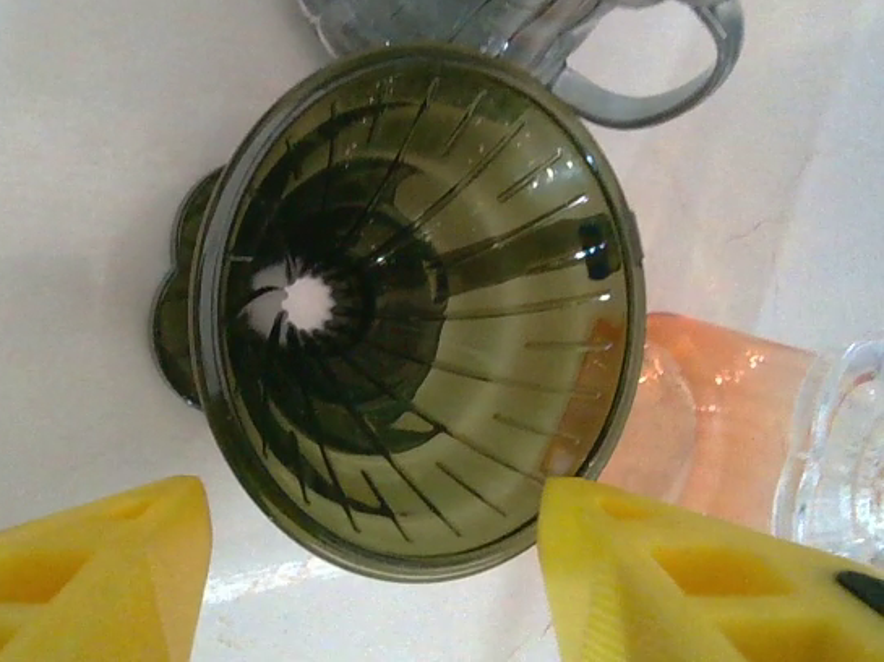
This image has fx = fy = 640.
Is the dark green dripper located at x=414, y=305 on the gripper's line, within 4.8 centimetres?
Yes

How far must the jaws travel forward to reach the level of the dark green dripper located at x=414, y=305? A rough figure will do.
~0.09 metres

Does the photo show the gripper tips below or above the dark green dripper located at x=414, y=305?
Below

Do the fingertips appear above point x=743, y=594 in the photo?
Yes

